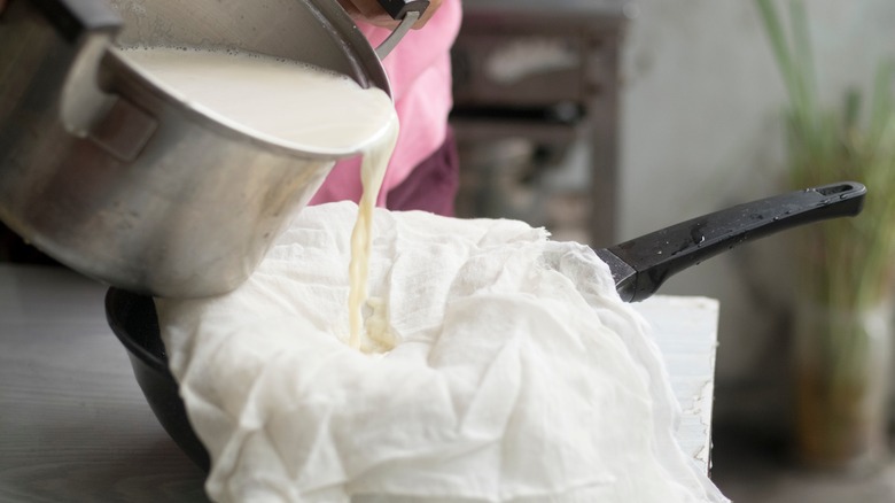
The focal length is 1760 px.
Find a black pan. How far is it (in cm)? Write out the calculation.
Location: (622, 263)
Edge pixels: (134, 372), (863, 200)
Size in the image = sqrt((863 - 134)^2 + (372 - 200)^2) = 749 px
True size ≈ 45.0 cm
Distance = focal length * true size / size in the image = 1760 * 45.0 / 749 = 105.7 cm
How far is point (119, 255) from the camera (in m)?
0.924
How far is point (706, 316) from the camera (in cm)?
123.7
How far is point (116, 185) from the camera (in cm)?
89.4
